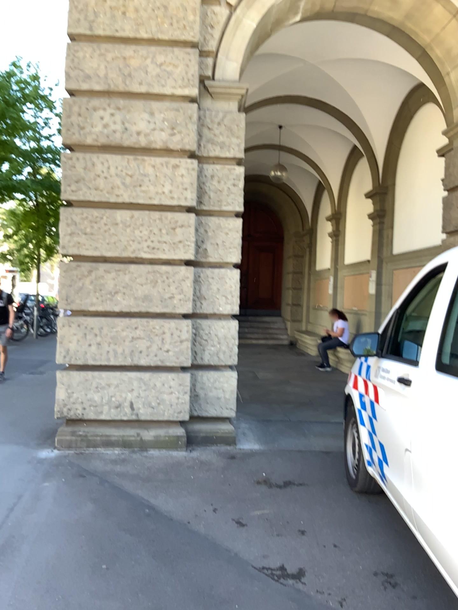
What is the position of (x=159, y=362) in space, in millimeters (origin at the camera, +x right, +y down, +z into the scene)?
(-665, 559, 4859)

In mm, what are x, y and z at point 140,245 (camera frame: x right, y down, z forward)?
(-834, -541, 4793)

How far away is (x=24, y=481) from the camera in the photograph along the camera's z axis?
3.91 meters

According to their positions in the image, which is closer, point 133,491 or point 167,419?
point 133,491

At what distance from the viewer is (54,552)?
2871mm

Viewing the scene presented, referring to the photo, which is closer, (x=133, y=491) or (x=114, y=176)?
(x=133, y=491)

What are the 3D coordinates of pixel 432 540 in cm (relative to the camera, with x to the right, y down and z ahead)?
(91, 107, 230)

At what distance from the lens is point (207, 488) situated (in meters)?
3.96

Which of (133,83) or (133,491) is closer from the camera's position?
(133,491)

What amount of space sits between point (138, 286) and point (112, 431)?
1395mm

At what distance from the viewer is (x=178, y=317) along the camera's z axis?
16.1ft

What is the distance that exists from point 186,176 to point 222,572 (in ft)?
11.2

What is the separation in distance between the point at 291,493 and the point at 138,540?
1.33 metres

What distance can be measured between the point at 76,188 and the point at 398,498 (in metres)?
3.69

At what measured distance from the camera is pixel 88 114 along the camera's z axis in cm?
471

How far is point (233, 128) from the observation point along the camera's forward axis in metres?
4.96

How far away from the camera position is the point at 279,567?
2.84 metres

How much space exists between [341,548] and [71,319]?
3.02 m

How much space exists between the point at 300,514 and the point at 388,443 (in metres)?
0.92

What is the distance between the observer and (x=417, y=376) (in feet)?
8.22

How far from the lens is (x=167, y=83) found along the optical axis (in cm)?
475
